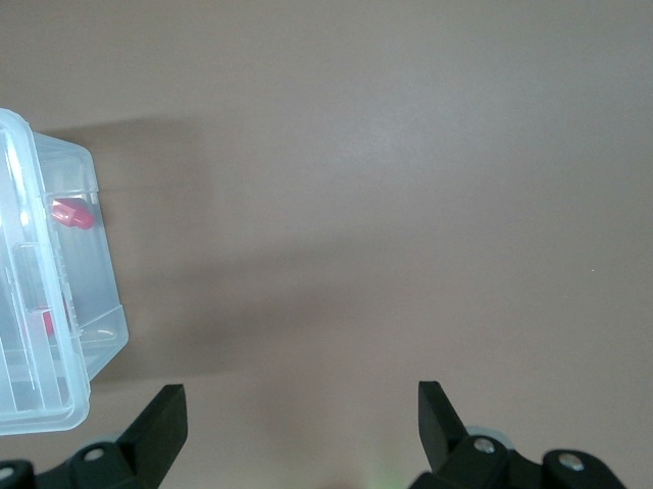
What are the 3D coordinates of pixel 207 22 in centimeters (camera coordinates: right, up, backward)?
(-17.9, 32.9, -57.5)

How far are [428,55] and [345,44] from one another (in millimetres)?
121

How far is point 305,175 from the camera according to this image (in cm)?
60.9

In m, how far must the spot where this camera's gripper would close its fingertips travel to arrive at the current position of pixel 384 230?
0.468

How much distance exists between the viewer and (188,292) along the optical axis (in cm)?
63.9

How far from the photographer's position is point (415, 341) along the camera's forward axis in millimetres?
633

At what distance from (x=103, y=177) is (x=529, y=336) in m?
0.718

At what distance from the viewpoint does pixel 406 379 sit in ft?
2.110

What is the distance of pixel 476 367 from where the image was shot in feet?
2.084

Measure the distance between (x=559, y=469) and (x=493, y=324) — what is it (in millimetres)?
572

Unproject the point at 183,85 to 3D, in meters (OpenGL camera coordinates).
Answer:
(-0.221, 0.244, -0.593)

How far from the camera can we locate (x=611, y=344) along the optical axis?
2.041ft

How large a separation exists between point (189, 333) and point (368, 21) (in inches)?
21.88

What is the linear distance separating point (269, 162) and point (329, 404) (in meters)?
0.407

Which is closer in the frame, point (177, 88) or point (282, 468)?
point (177, 88)

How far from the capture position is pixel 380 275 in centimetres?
62.2

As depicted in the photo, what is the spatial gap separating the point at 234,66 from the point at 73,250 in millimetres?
353

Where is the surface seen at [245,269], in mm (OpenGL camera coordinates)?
(-134, -37, -632)

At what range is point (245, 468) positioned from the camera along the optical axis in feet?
2.233

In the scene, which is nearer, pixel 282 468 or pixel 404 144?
pixel 404 144

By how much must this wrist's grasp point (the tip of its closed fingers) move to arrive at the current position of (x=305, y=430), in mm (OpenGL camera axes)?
(-29, -252, -500)

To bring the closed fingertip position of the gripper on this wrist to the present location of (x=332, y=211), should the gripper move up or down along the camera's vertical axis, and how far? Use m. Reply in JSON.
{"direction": "up", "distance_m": 0.114}

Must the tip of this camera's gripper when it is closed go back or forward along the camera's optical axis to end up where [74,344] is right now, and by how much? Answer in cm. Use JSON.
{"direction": "forward", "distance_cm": 31.6}

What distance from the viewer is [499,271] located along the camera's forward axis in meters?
0.611
